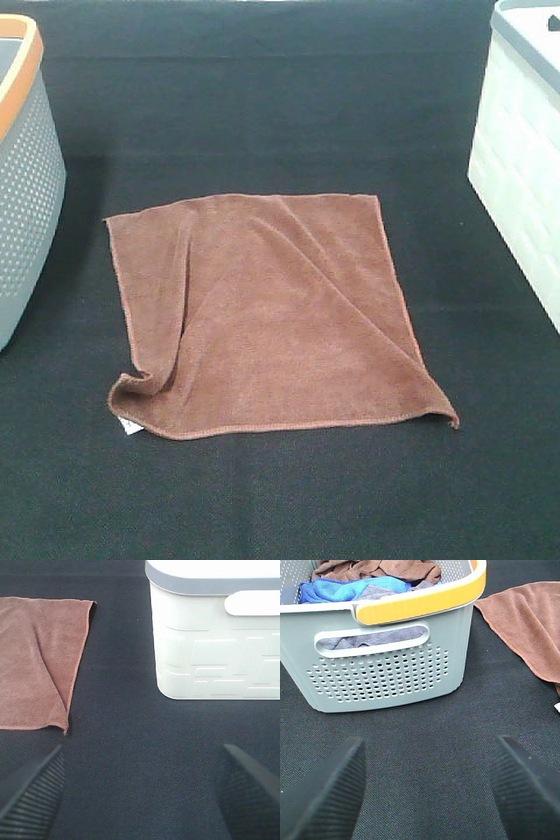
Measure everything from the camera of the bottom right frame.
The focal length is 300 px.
> Align with the grey cloth at 382,591: left or right?
left
> Align with the blue cloth at 345,589: left or right?
left
> For the hand to aim right at the blue cloth at 345,589, up or down according to its camera?
up
> In the eye-in-hand camera, how far vertically is the grey cloth at 382,591 from the gripper's approach line (centimeters)? Number only. Use signs: + is down.
-3.2
> How far does the grey cloth at 382,591 lie from the point of view of this shot (centimeters)? Number only.
47.3
